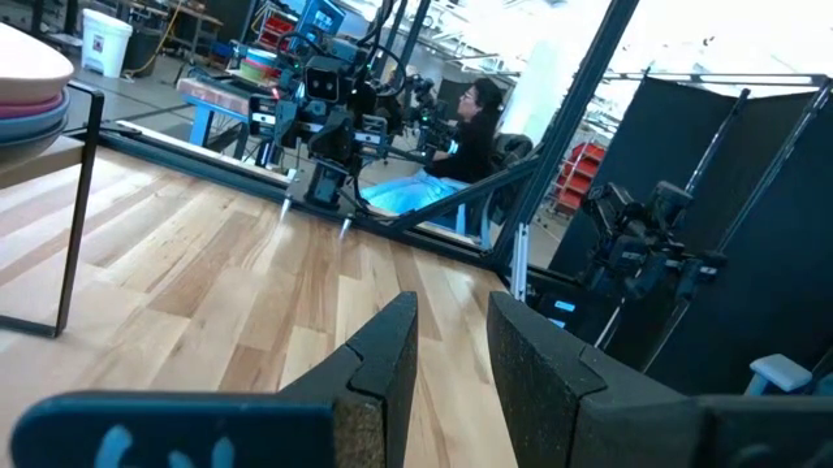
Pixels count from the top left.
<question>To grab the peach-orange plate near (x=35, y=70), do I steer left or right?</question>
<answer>Left.</answer>
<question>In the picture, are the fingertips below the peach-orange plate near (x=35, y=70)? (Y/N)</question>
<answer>Y.</answer>
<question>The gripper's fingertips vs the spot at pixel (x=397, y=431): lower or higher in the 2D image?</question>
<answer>Higher.</answer>
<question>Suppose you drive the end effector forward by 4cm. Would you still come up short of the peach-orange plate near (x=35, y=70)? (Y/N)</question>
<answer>Y.</answer>
